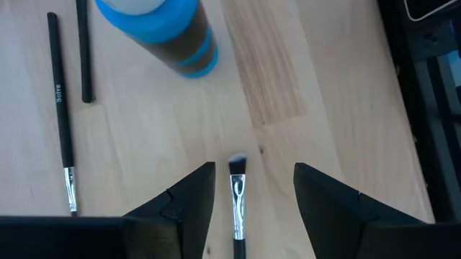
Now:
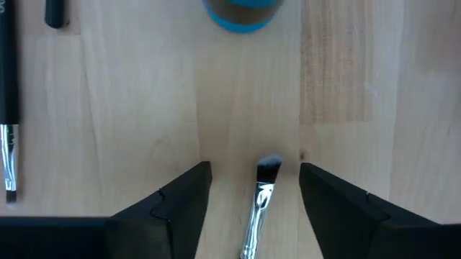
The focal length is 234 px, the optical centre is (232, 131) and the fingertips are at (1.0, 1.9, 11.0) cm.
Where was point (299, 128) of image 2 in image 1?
[254, 131]
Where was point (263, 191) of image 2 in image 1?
[238, 181]
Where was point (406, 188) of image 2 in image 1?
[353, 165]
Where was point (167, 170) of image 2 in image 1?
[170, 179]
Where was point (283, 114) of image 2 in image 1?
[240, 123]
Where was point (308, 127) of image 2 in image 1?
[260, 129]
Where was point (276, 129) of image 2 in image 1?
[238, 135]
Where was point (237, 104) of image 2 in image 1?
[207, 125]
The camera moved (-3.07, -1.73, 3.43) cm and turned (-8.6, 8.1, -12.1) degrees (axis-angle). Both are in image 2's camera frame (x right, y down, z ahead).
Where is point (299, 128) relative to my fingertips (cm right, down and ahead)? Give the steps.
Same point in image 1: (254, 131)
Lens distortion: small
Corrected for the turn = (254, 131) rotated by (8.6, -8.1, 12.1) degrees = (224, 97)
Disparity in x = 224 - 299 = -75 px
Pixels from centre = 224 - 232 = -8 px
Depth = (focal length * move right - pixels from centre * move ahead) / disparity = (234 * (-3.07) - (-8) * 3.43) / (-75) = (-718.38 - (-27.44)) / (-75) = -690.94 / (-75) = 9.2 cm
Right of the camera = (x - centre x) * depth / focal length = (299 - 232) * 9.2 / 234 = 2.6 cm
Down from the camera = (y - centre y) * depth / focal length = (128 - 131) * 9.2 / 234 = -0.1 cm
From the fingertips = (right, down, depth) - fingertips = (2.6, -0.1, 9.2) - (1.0, 1.9, 11.0) = (1.6, -2.0, -1.8) cm
Would closing now pinch that exact spot? no
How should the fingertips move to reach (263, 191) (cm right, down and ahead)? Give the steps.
Same point in image 1: (238, 181)
Lens distortion: small
Corrected for the turn = (238, 181) rotated by (8.6, -8.1, 12.1) degrees = (198, 142)
Disparity in x = 198 - 263 = -65 px
Pixels from centre = 198 - 232 = -34 px
Depth = (focal length * move right - pixels from centre * move ahead) / disparity = (234 * (-3.07) - (-34) * 3.43) / (-65) = (-718.38 - (-116.62)) / (-65) = -601.76 / (-65) = 9.3 cm
Right of the camera = (x - centre x) * depth / focal length = (263 - 232) * 9.3 / 234 = 1.2 cm
Down from the camera = (y - centre y) * depth / focal length = (191 - 131) * 9.3 / 234 = 2.4 cm
From the fingertips = (right, down, depth) - fingertips = (1.2, 2.4, 9.3) - (1.0, 1.9, 11.0) = (0.2, 0.5, -1.7) cm
Would closing now pinch that exact spot? yes
